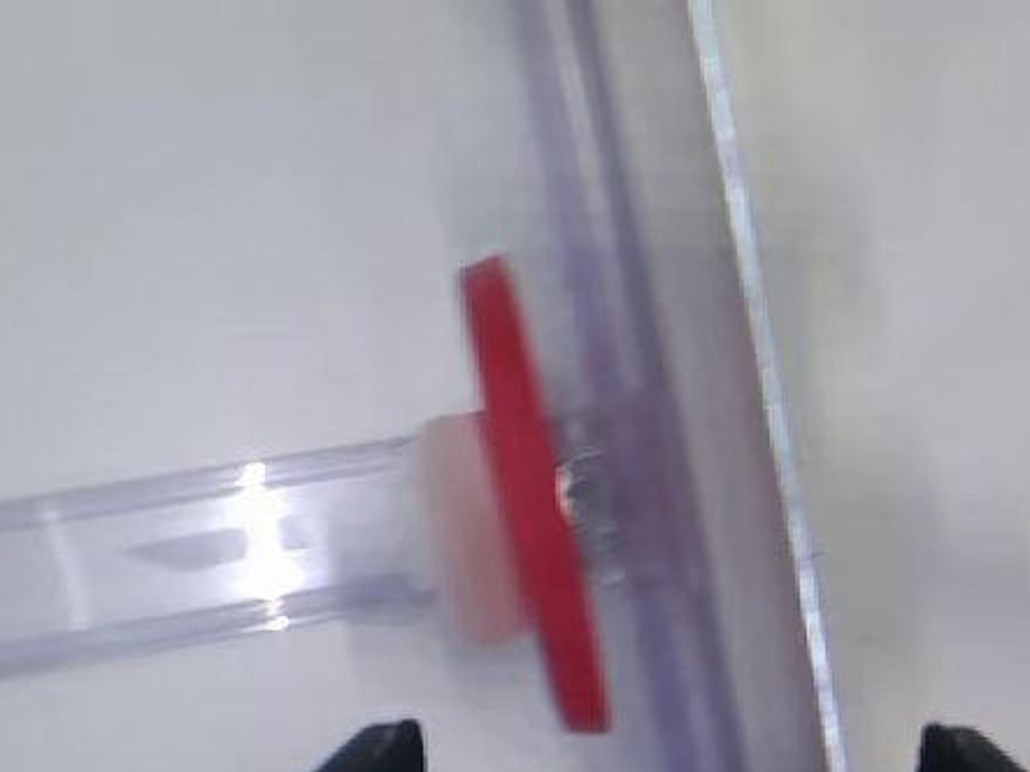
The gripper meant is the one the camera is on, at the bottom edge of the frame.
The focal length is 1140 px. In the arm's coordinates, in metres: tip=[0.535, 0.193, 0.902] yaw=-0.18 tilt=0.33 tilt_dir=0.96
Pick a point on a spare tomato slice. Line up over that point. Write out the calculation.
Spare tomato slice: at (533, 559)
Going straight down, the gripper lands at: (622, 669)
Offset right in the picture ≈ -0.013 m
Offset up in the picture ≈ 0.018 m
Picture right, in the arm's axes = (cos(yaw), sin(yaw)) = (cos(-0.18), sin(-0.18)) = (0.984, -0.179)
Picture up, in the arm's axes = (-sin(yaw), cos(yaw)) = (0.179, 0.984)
Move = offset right × picture right + offset up × picture up = -0.013 × (0.984, -0.179) + 0.018 × (0.179, 0.984) = (-0.010, 0.020) m
Goal = tip + move = (0.535, 0.193) + (-0.010, 0.020) = (0.525, 0.213) m
Distance to move = √((-0.010)² + 0.020²) = 0.022 m
Lined up to begin with (within 0.02 m)? 0.022 ≥ 0.02, so no
